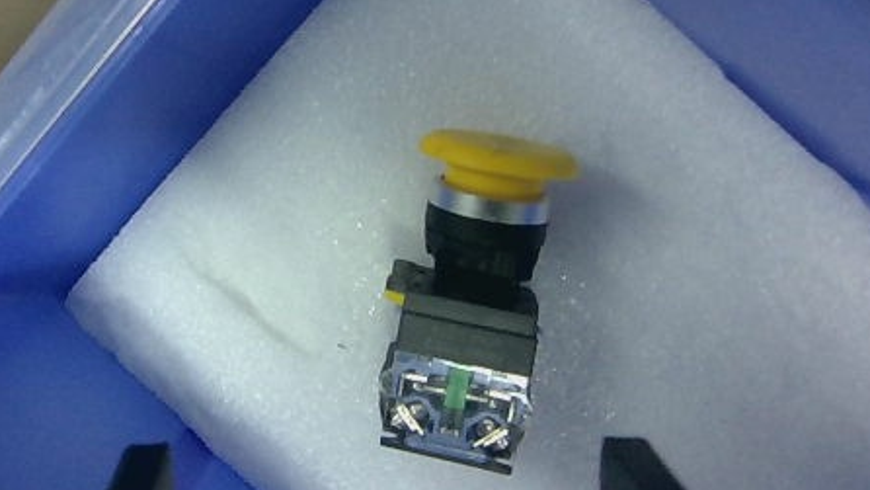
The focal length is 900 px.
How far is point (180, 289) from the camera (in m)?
0.26
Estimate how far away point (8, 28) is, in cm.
28.7
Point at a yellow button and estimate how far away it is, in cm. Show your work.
Position in the image: (494, 166)
Edge pixels: (428, 155), (572, 179)
Span in pixels = √((572 − 428)² + (179 − 155)²) = 146 px
Actual span ≈ 3.3 cm
Distance = focal length × actual span / span in pixels = 900 × 3.3 / 146 = 20.3 cm
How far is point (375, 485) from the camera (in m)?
0.25
